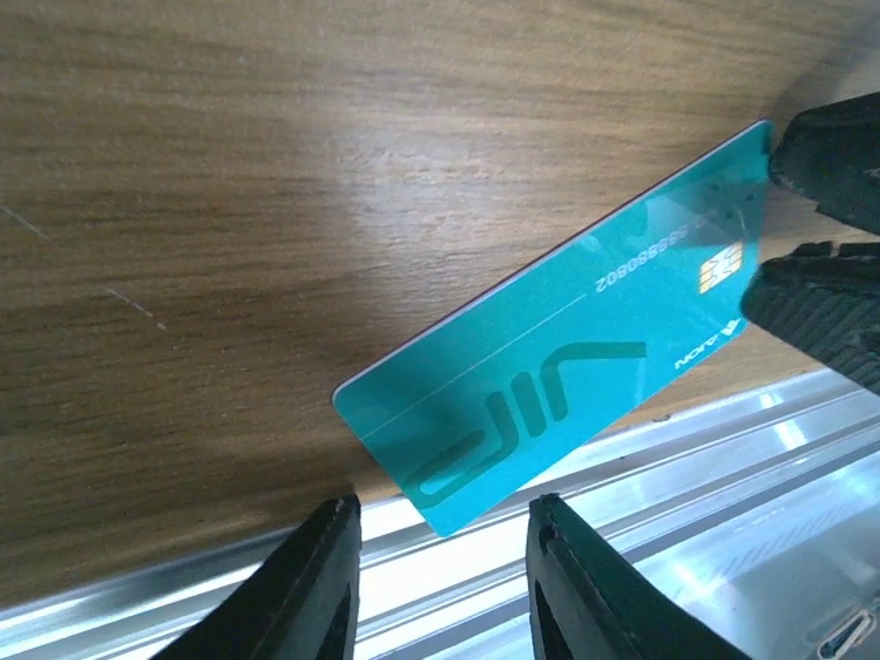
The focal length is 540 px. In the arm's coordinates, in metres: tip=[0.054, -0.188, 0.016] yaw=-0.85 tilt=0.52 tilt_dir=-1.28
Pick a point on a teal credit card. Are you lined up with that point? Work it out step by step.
Teal credit card: at (481, 402)
Going straight down, the gripper lands at: (417, 488)
Gap right in the image ≈ 0.014 m
Gap up in the image ≈ 0.017 m
Image right, in the arm's axes = (cos(yaw), sin(yaw)) = (cos(-0.85), sin(-0.85)) = (0.660, -0.751)
Image up, in the arm's axes = (-sin(yaw), cos(yaw)) = (0.751, 0.660)
Move = gap right · image right + gap up · image up = 0.014 · (0.660, -0.751) + 0.017 · (0.751, 0.660) = (0.022, 0.001) m
New position = tip + move = (0.054, -0.188) + (0.022, 0.001) = (0.076, -0.187) m
Length of the move = √(0.022² + 0.001²) = 0.022 m
Lined up (within 0.02 m)? 0.022 ≥ 0.02, so no
